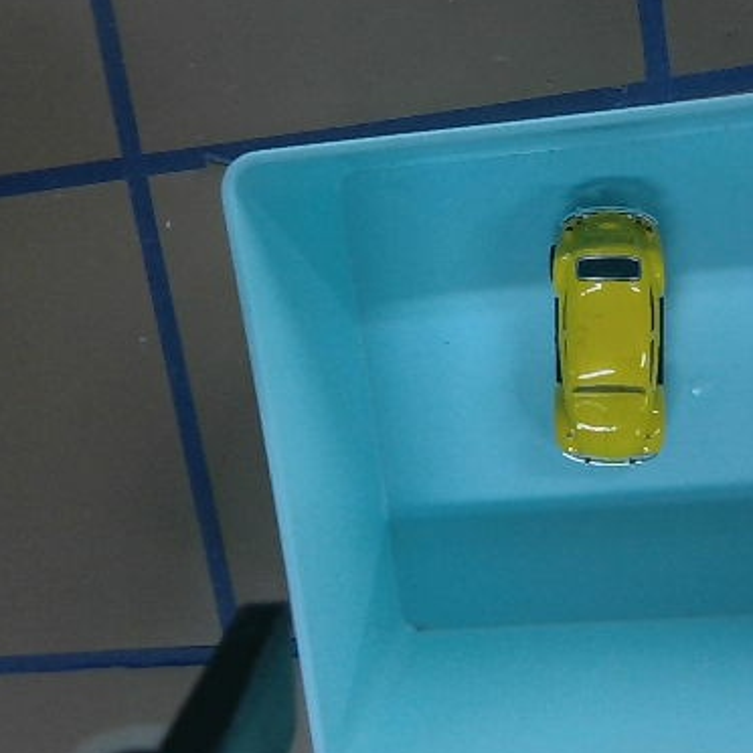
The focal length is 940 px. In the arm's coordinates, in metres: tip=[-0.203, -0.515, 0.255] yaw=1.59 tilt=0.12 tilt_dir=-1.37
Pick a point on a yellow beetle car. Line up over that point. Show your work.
Yellow beetle car: pixel (610, 337)
Going straight down, the gripper lands at: (598, 360)
Error right in the image ≈ 0.005 m
Error up in the image ≈ 0.009 m
Image right, in the arm's axes = (cos(yaw), sin(yaw)) = (cos(1.59), sin(1.59)) = (-0.019, 1.000)
Image up, in the arm's axes = (-sin(yaw), cos(yaw)) = (-1.000, -0.019)
Move = error right × image right + error up × image up = 0.005 × (-0.019, 1.000) + 0.009 × (-1.000, -0.019) = (-0.009, 0.005) m
New position = tip + move = (-0.203, -0.515) + (-0.009, 0.005) = (-0.212, -0.510) m
Distance to move = √((-0.009)² + 0.005²) = 0.010 m
Lined up to begin with (within 0.02 m)? 0.010 < 0.02, so yes
